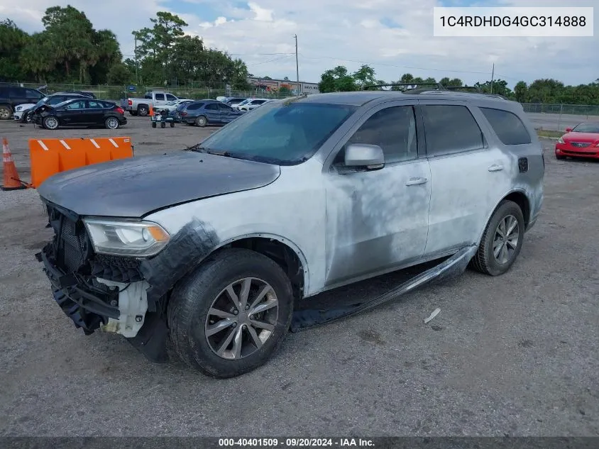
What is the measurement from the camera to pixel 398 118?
428cm

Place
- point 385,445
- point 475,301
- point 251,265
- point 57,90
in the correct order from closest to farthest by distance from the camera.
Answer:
1. point 385,445
2. point 251,265
3. point 475,301
4. point 57,90

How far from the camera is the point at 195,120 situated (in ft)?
93.4

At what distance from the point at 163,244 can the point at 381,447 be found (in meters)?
1.61

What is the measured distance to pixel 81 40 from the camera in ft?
210

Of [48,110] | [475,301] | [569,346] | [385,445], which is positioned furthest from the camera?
[48,110]

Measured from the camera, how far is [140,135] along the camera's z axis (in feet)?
70.3

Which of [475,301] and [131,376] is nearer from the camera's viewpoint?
[131,376]

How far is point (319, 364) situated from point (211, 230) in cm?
124

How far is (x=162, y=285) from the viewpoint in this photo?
2940 mm

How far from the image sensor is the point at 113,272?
3.01 m

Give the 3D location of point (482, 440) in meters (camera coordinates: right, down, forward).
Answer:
(0.99, 1.17, 2.80)

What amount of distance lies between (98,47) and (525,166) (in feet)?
234

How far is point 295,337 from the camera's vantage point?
3945 millimetres

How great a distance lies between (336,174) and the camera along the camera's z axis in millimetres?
3687

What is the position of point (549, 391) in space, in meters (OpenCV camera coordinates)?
(1.57, 1.05, 3.27)

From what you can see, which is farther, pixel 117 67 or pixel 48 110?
pixel 117 67

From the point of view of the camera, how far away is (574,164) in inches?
622

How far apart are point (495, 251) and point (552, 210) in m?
4.33

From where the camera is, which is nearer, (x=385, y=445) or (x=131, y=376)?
(x=385, y=445)

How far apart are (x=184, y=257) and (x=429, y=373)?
1.80 m

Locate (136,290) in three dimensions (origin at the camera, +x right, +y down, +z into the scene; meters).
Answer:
(-0.94, 0.38, 3.00)

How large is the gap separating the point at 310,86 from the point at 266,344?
231 feet
